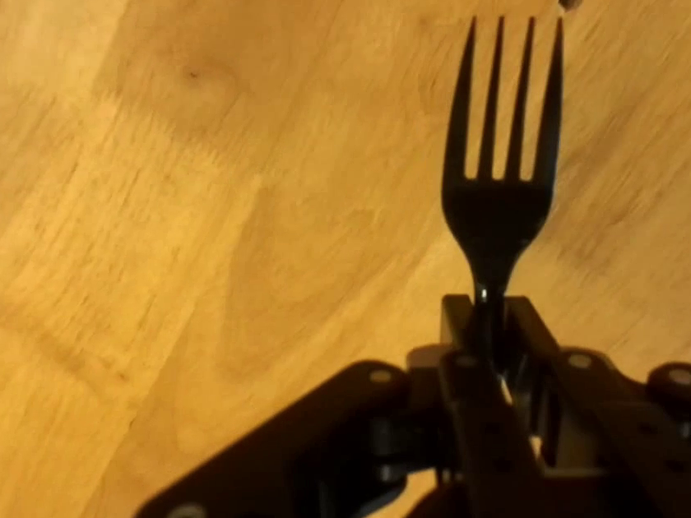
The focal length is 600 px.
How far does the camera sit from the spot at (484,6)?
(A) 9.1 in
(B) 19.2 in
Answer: (A)
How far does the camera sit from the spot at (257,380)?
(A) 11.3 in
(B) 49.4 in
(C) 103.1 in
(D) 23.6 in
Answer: (A)
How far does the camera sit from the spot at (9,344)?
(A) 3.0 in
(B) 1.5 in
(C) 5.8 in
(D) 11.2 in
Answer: (D)
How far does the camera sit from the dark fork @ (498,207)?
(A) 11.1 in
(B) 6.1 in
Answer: (B)
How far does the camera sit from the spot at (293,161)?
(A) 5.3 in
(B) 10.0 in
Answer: (B)
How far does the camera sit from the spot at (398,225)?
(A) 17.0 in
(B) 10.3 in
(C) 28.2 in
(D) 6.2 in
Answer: (B)
